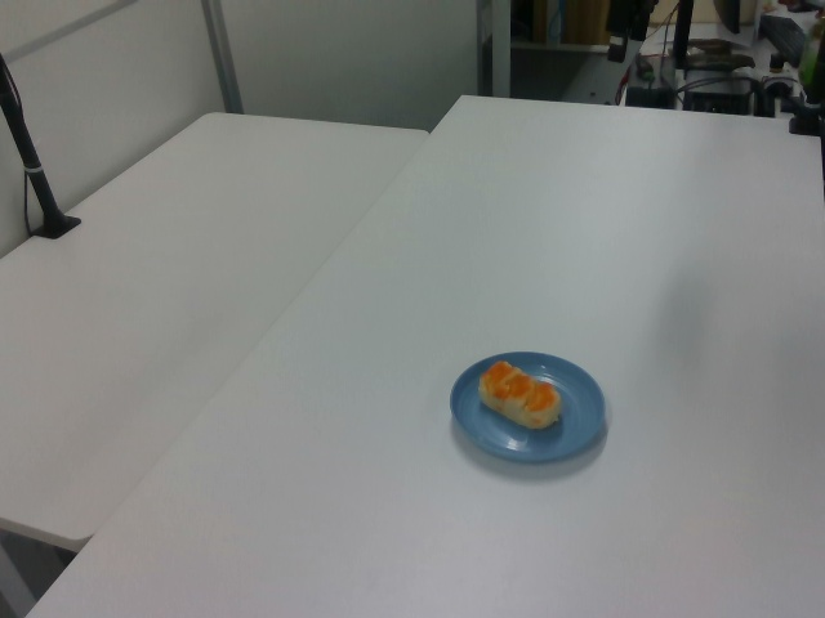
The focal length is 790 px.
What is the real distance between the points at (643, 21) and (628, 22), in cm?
9.6
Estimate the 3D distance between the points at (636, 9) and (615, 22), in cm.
2.9
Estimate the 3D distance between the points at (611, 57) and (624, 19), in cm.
6.1
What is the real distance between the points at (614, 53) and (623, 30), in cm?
4.6
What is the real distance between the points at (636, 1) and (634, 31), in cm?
9.9
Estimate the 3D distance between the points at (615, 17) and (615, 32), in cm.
3.1
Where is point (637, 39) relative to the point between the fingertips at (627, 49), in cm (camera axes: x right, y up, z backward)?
2.2, 2.4, -2.8
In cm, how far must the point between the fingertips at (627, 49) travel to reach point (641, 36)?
4.4
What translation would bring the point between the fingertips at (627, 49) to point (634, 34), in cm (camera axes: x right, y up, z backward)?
1.8, 3.1, -2.6
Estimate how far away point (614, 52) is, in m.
1.050
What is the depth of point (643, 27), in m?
1.109
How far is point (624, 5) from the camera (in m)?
0.994
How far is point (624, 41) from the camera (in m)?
1.040
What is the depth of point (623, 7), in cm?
99.5
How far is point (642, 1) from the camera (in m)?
1.021
